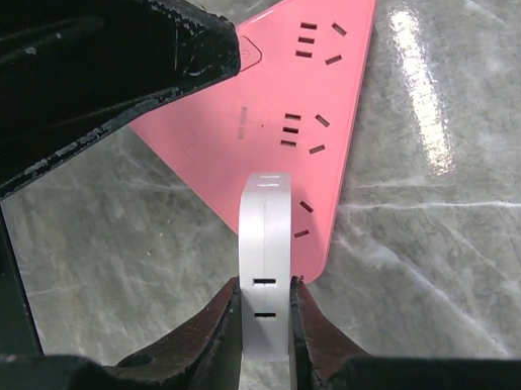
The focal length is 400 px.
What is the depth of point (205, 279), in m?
0.253
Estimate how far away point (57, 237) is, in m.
0.285
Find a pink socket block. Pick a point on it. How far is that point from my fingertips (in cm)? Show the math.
Where the fingertips would meet: at (266, 287), depth ≈ 14.9 cm
Pink socket block: at (280, 116), depth ≈ 19.1 cm
Ahead = object depth - fingertip depth = 19.1 - 14.9 = 4.2 cm
Right of the fingertips ≈ 0.5 cm
Down from the fingertips ≈ -7.7 cm
Distance = √(ahead² + right² + down²) = √(4.2² + 0.5² + (-7.7)²) = 8.8 cm
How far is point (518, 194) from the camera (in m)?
0.196
